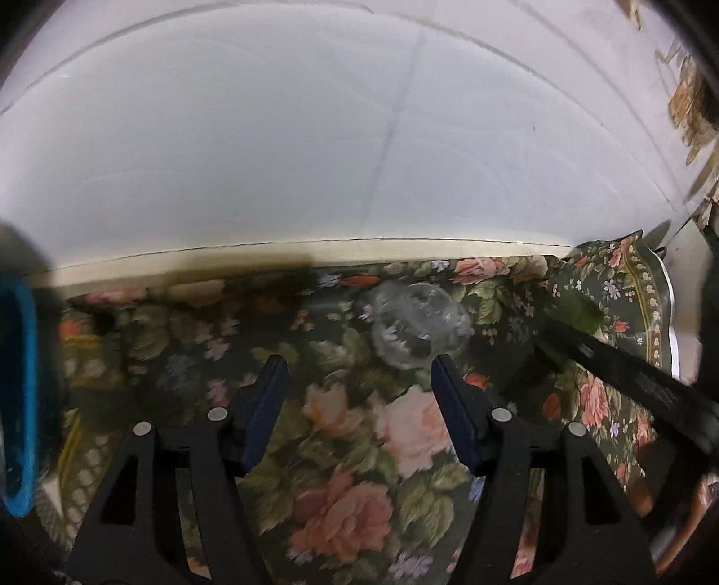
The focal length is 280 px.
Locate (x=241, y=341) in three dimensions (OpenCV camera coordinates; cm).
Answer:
(-7.3, 3.1, 15.6)

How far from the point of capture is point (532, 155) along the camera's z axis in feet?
0.35

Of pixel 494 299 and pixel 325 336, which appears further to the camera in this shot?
pixel 494 299

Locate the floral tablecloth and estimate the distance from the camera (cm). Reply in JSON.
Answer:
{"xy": [360, 486], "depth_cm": 12.8}

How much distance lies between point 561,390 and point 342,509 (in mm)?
204

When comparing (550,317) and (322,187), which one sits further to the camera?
(550,317)

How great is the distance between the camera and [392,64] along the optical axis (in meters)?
0.07

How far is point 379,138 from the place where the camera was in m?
0.09

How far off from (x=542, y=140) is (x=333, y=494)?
0.21 metres

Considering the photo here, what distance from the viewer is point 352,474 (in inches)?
5.16

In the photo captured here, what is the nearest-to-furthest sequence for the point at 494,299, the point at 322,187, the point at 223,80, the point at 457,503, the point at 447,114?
the point at 223,80 → the point at 447,114 → the point at 322,187 → the point at 457,503 → the point at 494,299

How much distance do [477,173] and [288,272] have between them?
0.11m

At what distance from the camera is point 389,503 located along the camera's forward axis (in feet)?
0.41

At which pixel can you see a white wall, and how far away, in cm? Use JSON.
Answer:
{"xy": [315, 135], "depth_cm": 8.7}

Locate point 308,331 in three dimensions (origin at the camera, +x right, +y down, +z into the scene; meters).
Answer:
(-0.033, 0.026, 0.169)

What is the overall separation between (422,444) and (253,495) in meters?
0.10

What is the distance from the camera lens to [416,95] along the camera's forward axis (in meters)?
0.08

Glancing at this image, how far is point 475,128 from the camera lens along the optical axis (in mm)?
93

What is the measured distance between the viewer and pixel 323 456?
0.13m

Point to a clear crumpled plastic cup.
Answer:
(420, 331)
